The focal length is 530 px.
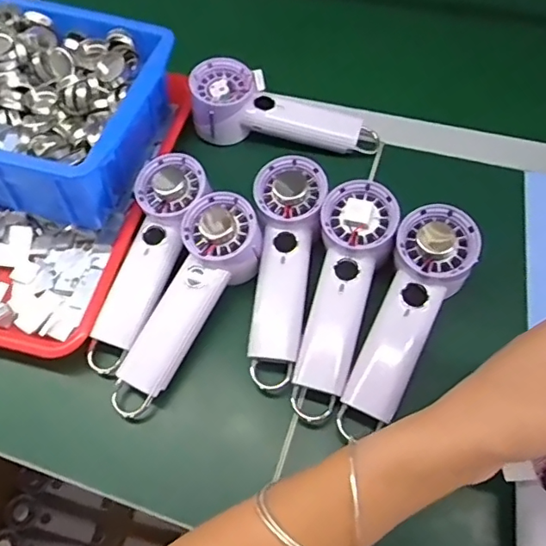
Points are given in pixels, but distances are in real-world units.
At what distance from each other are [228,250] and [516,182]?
287 millimetres

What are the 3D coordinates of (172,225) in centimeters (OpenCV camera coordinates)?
(-8.8, -4.2, 46.8)

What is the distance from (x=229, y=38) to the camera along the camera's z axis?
2.835ft

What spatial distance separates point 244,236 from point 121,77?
21.5 centimetres

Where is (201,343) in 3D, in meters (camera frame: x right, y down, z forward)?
(-0.069, 0.068, 0.515)

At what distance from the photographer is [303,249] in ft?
1.493

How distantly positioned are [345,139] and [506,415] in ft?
1.118

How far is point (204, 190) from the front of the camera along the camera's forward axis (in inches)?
18.56

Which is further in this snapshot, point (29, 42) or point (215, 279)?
point (29, 42)

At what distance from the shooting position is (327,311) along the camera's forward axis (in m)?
0.441

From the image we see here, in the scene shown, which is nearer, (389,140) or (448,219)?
(448,219)

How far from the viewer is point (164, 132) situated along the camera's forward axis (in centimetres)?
56.5

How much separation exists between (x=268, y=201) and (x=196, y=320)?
0.120 metres

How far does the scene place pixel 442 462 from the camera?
267 millimetres

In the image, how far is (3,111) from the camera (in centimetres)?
50.7

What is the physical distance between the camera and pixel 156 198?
472 mm

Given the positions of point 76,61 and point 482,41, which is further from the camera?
point 482,41

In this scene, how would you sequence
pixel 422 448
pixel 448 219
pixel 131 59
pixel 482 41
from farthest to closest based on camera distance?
pixel 482 41, pixel 131 59, pixel 448 219, pixel 422 448

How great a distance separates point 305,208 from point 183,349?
0.515ft

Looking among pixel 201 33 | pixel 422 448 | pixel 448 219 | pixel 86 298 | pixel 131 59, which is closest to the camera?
pixel 422 448

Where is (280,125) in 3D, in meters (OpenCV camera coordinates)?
(0.007, -0.149, 0.537)

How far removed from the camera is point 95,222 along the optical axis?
1.602ft
